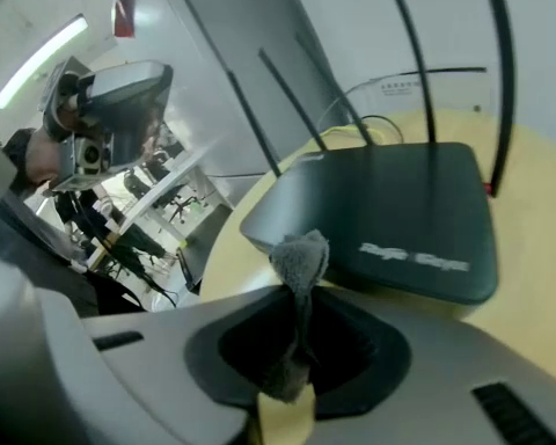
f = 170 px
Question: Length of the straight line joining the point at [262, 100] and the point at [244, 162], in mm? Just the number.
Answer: 199

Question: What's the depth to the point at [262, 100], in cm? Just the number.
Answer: 42.1

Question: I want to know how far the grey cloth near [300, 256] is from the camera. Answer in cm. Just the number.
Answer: 10.9

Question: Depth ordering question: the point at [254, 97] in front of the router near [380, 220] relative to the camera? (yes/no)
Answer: No.

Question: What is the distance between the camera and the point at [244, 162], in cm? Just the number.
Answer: 53.9

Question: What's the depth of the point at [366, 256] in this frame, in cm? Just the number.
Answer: 11.9

